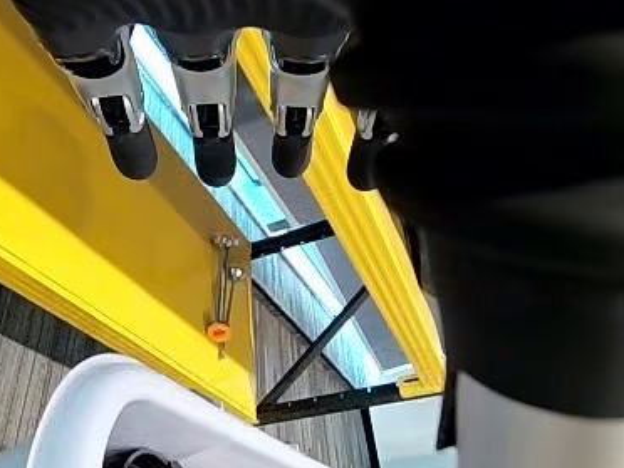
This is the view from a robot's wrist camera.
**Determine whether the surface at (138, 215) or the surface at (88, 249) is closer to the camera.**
the surface at (88, 249)

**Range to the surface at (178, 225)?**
It's roughly 87.0cm from the lens.

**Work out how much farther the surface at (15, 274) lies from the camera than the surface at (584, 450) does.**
46.3cm.

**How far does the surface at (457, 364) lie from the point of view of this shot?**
Close to 7.1cm.

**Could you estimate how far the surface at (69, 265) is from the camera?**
Estimated at 59.2cm.

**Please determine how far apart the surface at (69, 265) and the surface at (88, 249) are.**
I'd say 4.8cm.

